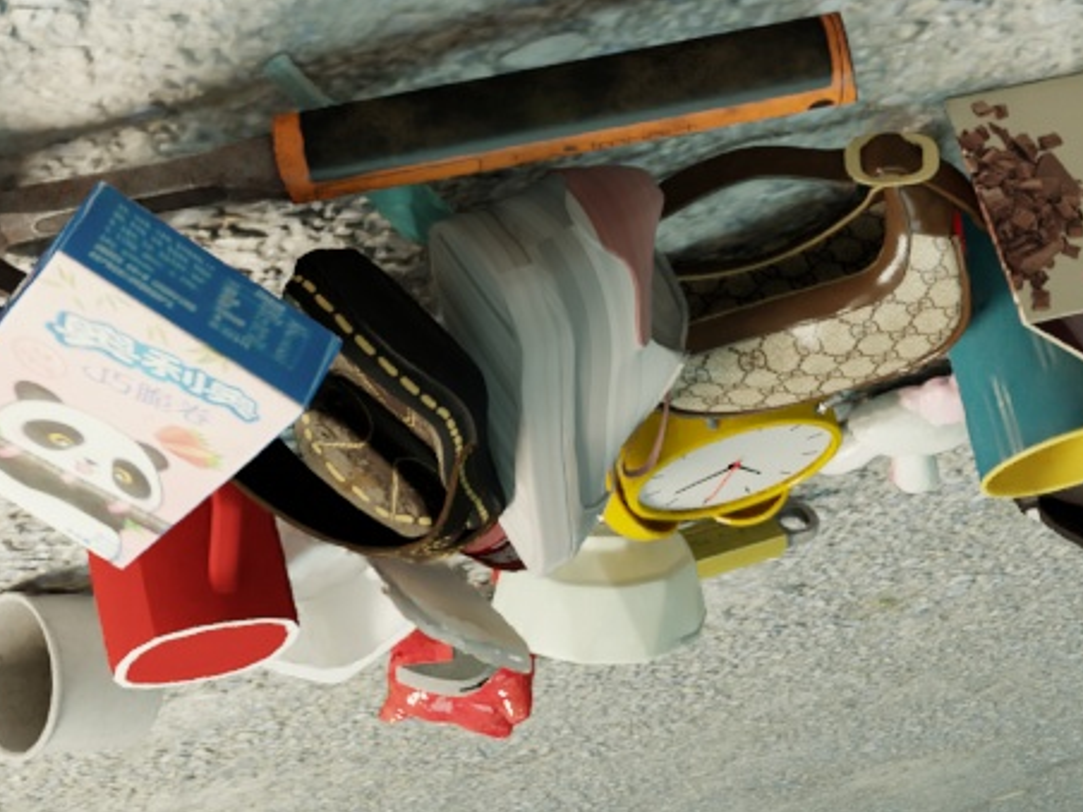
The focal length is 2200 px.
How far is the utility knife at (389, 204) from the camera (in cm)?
74.4
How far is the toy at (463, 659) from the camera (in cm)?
130.7
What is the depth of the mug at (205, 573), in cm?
94.3
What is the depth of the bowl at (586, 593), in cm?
117.8
